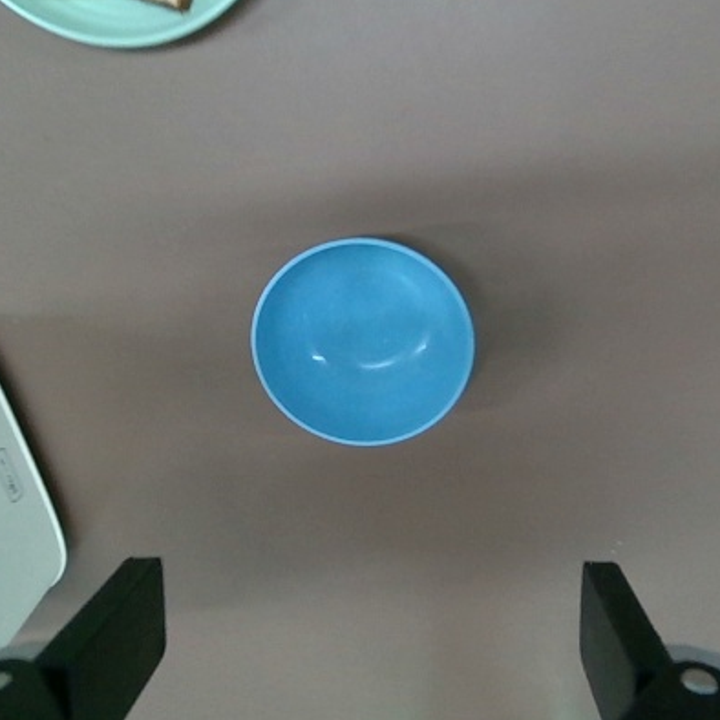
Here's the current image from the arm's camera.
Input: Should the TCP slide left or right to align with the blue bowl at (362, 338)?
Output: It's left for the blue bowl at (362, 338).
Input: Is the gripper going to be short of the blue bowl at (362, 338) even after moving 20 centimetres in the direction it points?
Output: yes
